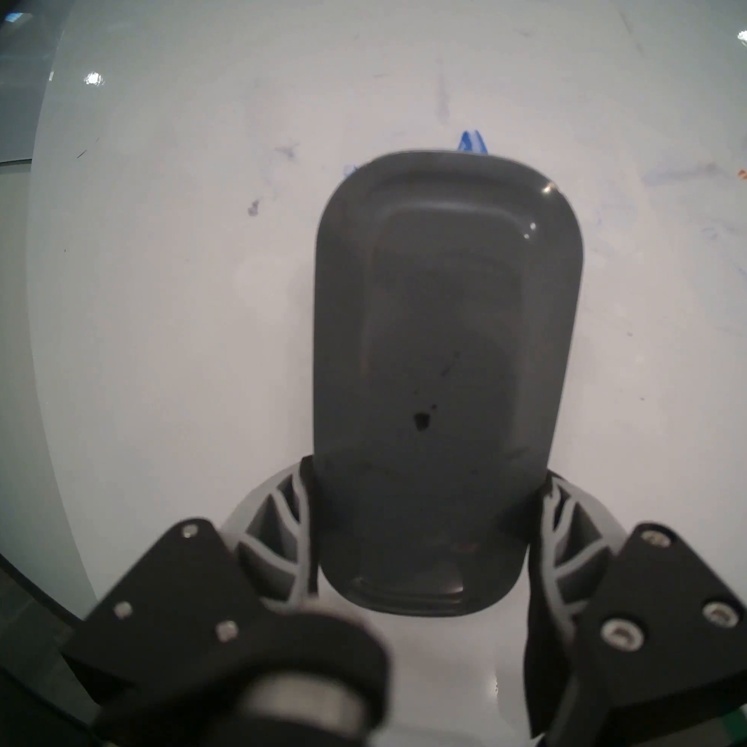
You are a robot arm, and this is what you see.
Prompt: Edge to edge, how wide is the dark grey eraser?
A. 63 mm
B. 130 mm
Response: A. 63 mm

Prompt: Tell me how far into the scene the dark grey eraser sits, measured from the camera.
A. 178 mm
B. 87 mm
Response: B. 87 mm

